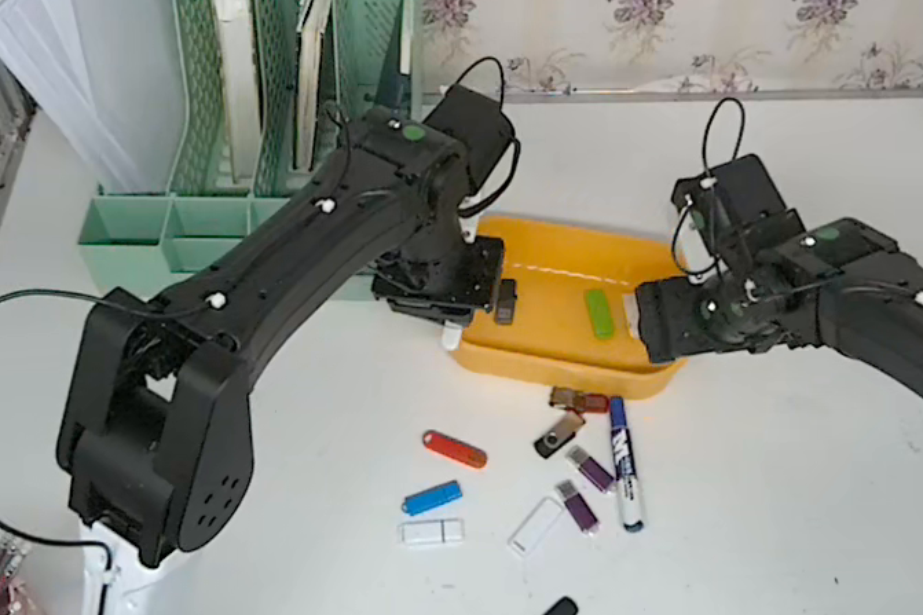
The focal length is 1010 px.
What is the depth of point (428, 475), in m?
0.935
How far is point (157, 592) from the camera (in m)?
0.563
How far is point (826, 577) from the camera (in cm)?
86.8
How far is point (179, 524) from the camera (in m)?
0.526
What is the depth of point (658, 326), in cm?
83.5
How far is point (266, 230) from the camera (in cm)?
59.0
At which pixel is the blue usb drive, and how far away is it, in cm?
(446, 495), 90.7 cm
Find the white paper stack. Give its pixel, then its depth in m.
(94, 19), 0.960 m
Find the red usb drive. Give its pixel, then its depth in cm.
(449, 446), 95.2 cm
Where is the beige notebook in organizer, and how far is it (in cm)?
(315, 3), 102.3 cm
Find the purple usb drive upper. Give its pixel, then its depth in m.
(586, 467), 0.928 m
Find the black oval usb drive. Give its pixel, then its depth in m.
(564, 610), 0.845 m
